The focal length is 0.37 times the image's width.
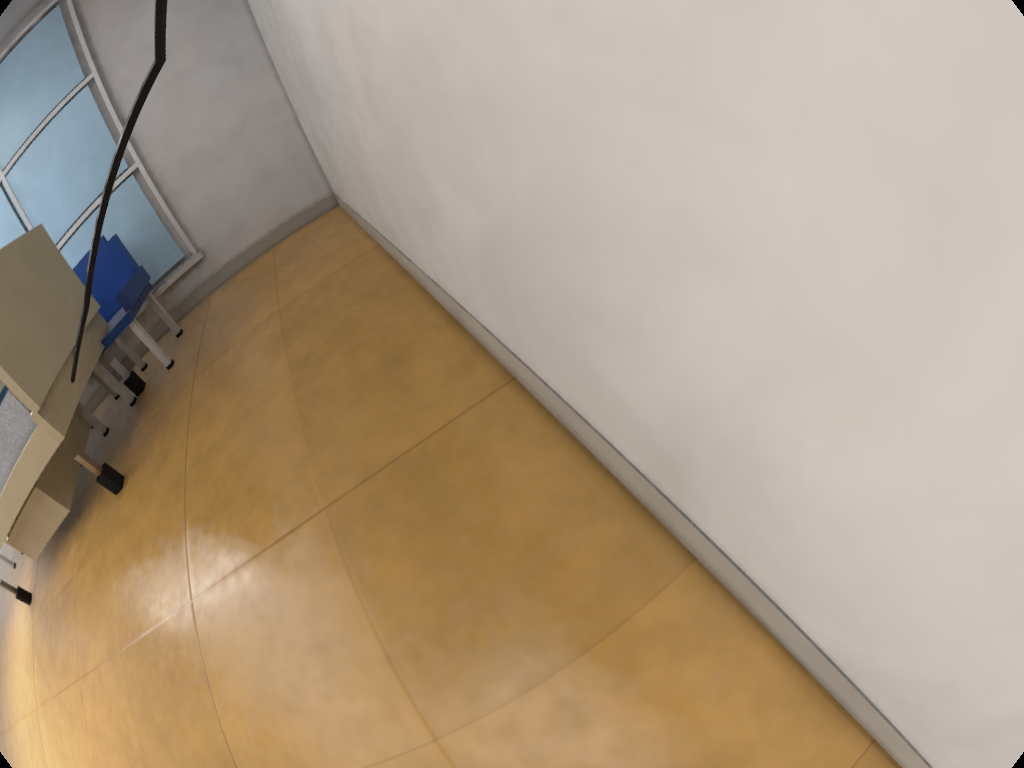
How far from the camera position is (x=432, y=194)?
2.250ft

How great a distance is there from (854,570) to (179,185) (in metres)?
3.334

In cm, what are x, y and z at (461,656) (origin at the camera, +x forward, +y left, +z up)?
(57.3, 9.3, -50.3)

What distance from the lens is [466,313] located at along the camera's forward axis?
3.328ft

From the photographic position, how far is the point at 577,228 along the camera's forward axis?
378mm

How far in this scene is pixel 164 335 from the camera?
6.792ft

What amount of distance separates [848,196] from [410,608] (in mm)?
849

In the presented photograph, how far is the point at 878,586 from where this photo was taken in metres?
0.212

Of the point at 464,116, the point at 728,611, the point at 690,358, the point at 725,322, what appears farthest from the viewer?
the point at 728,611

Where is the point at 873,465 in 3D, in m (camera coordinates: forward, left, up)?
(0.192, -0.276, -0.062)

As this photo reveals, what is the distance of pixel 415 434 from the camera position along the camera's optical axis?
926 mm

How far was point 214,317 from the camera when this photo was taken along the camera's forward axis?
73.16 inches

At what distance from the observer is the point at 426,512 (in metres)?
0.783

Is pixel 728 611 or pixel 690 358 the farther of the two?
pixel 728 611

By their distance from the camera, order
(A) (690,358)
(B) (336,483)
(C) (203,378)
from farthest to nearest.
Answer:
(C) (203,378) → (B) (336,483) → (A) (690,358)

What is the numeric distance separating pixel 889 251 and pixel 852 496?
0.214 m

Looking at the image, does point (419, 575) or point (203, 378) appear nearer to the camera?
point (419, 575)

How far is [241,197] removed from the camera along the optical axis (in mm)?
1974

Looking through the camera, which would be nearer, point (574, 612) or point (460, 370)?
point (574, 612)

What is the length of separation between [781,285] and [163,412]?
7.556 ft

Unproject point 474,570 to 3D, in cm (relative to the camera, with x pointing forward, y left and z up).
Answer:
(68.0, 7.3, -36.5)

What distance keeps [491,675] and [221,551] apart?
0.857 m

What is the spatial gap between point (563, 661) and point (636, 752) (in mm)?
225
